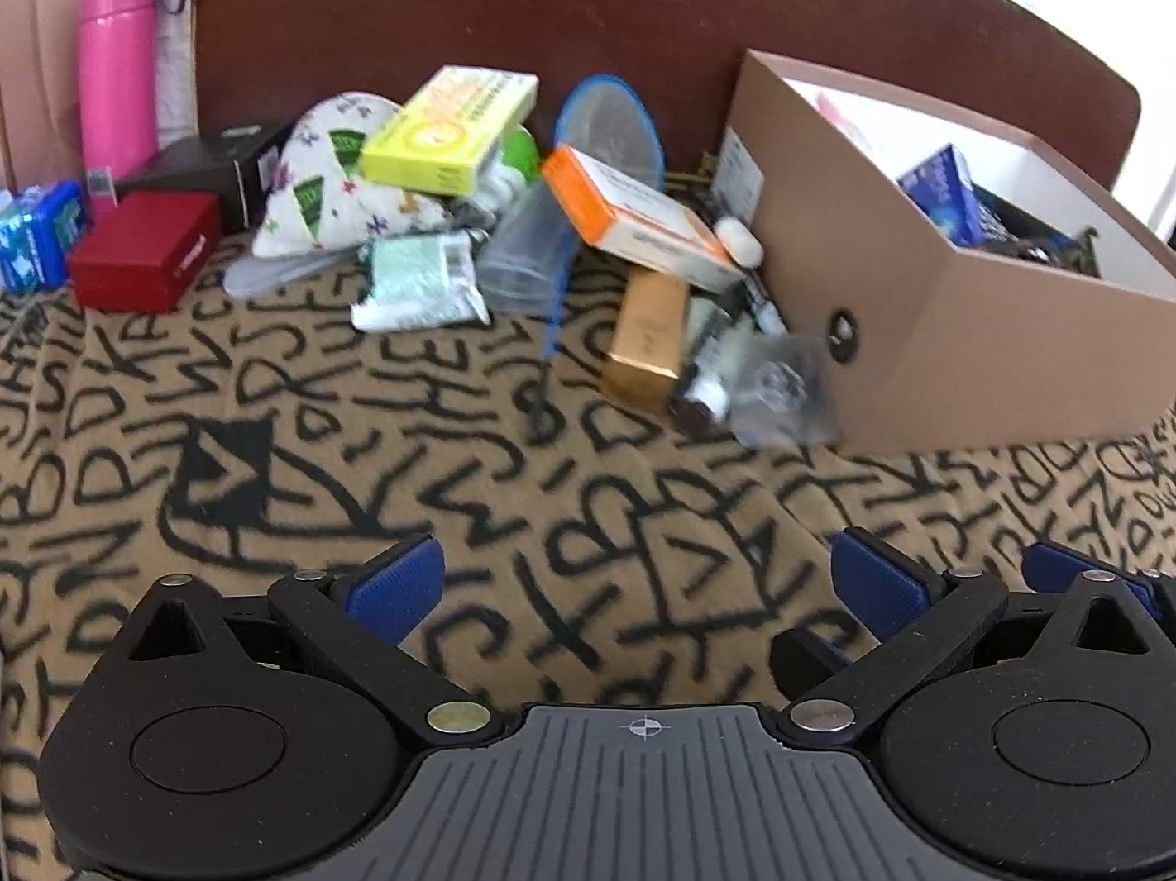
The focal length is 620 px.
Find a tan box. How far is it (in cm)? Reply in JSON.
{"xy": [640, 374], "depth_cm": 26.6}
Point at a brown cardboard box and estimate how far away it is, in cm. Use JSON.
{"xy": [976, 348], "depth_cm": 24.1}
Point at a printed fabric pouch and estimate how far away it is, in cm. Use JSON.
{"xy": [318, 207], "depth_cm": 29.3}
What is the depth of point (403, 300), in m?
0.273
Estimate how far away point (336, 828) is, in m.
0.040
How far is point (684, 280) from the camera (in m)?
0.326
